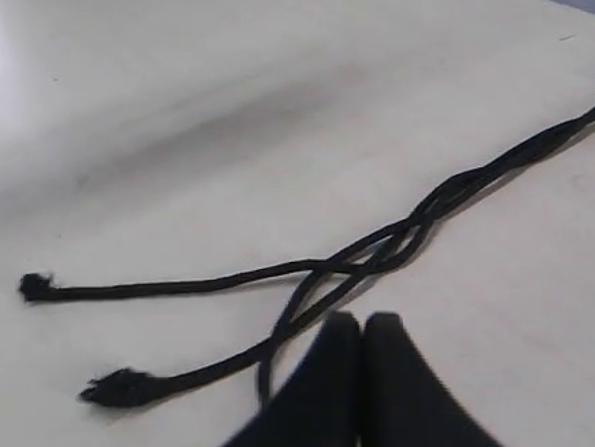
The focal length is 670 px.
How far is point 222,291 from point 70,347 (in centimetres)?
8.6

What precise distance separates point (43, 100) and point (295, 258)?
0.999 ft

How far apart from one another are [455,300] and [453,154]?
6.00 inches

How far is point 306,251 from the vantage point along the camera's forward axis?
16.77 inches

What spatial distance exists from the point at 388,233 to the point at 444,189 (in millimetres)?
61

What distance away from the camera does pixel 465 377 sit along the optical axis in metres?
0.346

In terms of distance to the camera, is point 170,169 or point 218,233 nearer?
point 218,233

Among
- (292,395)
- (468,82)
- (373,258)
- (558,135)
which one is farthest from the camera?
(468,82)

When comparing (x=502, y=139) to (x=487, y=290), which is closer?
(x=487, y=290)

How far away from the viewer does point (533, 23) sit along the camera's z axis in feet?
2.218

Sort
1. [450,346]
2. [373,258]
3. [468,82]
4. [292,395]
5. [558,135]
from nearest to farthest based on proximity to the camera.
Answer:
[292,395] → [450,346] → [373,258] → [558,135] → [468,82]

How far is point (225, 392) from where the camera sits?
348 millimetres

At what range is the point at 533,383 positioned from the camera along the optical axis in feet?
1.121

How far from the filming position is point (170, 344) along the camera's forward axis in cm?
37.4

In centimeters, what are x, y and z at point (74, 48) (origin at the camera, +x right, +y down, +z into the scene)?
(-21.7, -17.1, 67.4)

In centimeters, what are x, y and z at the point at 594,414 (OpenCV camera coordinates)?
(14.4, 9.3, 32.6)

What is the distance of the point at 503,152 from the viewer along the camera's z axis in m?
0.500

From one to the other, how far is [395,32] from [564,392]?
440 millimetres

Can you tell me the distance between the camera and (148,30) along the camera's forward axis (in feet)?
2.304

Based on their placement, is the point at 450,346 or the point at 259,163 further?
the point at 259,163

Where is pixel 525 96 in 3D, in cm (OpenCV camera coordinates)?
(19.5, -10.8, 56.4)

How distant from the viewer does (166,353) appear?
370mm

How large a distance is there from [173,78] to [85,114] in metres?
0.087
